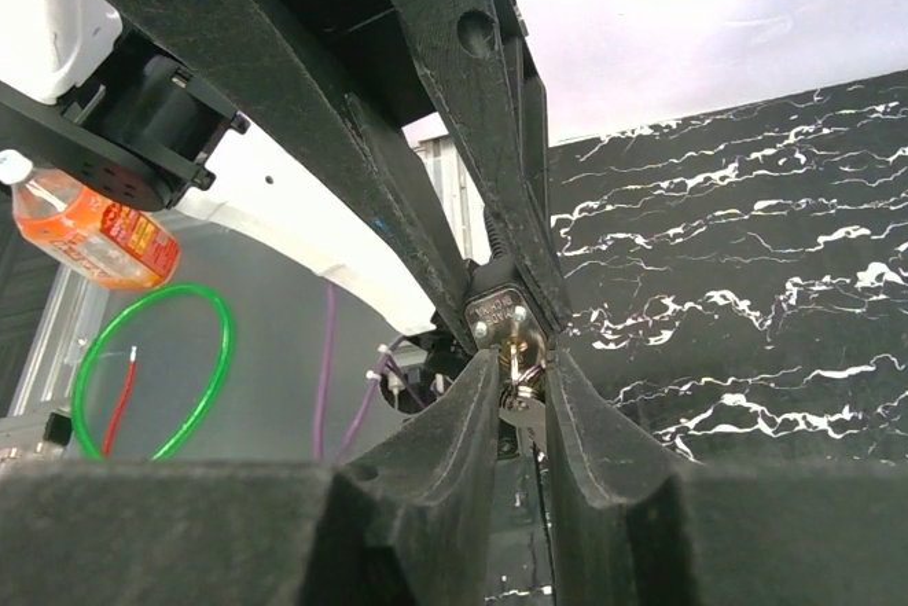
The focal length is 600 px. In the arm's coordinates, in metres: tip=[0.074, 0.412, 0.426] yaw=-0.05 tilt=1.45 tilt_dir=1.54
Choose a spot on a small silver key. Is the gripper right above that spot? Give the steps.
Small silver key: pixel (518, 379)
Spot straight below the gripper: (521, 360)
Offset right in the picture ≈ -0.001 m
Offset up in the picture ≈ -0.005 m
Picture right, in the arm's axes = (cos(yaw), sin(yaw)) = (cos(-0.05), sin(-0.05)) = (0.999, -0.050)
Picture up, in the arm's axes = (-sin(yaw), cos(yaw)) = (0.050, 0.999)
Move = offset right × picture right + offset up × picture up = -0.001 × (0.999, -0.050) + (-0.005) × (0.050, 0.999) = (-0.001, -0.005) m
Target = tip + move = (0.074, 0.412) + (-0.001, -0.005) = (0.073, 0.407) m
Distance to move = √((-0.001)² + (-0.005)²) = 0.005 m
Lined up (within 0.02 m)? 0.005 < 0.02, so yes
